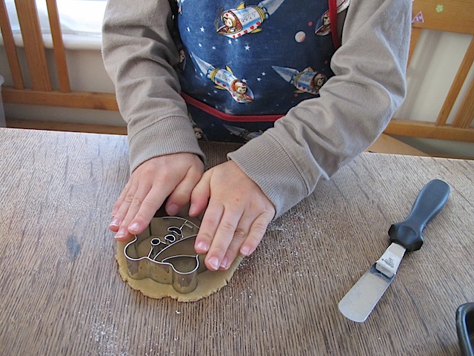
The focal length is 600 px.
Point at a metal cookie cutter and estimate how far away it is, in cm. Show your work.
Position in the image: (167, 254)
Edges: (131, 241), (206, 268)
Size in pixels = sqrt((206 - 131)^2 + (268 - 241)^2) = 80 px
Actual size: about 8.2 cm
Distance from the camera = focal length * actual size / size in pixels = 600 * 8.2 / 80 = 61.5 cm
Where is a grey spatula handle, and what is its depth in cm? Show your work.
Position in the image: (420, 215)
Edges: (399, 244), (444, 182)
Size in pixels = sqrt((444 - 399)^2 + (244 - 182)^2) = 77 px
Actual size: about 9.0 cm
Distance from the camera = focal length * actual size / size in pixels = 600 * 9.0 / 77 = 70.1 cm
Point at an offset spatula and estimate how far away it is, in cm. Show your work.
Position in the image: (394, 252)
Edges: (348, 317), (444, 182)
Size in pixels = sqrt((444 - 348)^2 + (317 - 182)^2) = 166 px
Actual size: about 18.0 cm
Distance from the camera = focal length * actual size / size in pixels = 600 * 18.0 / 166 = 65.1 cm
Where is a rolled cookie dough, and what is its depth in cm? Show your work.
Position in the image: (167, 290)
Edges: (120, 274), (225, 284)
Size in pixels = sqrt((225 - 120)^2 + (284 - 274)^2) = 105 px
Actual size: about 10.7 cm
Distance from the camera = focal length * actual size / size in pixels = 600 * 10.7 / 105 = 61.1 cm
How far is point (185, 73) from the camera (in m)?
0.893
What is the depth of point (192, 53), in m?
0.861
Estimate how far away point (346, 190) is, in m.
0.759
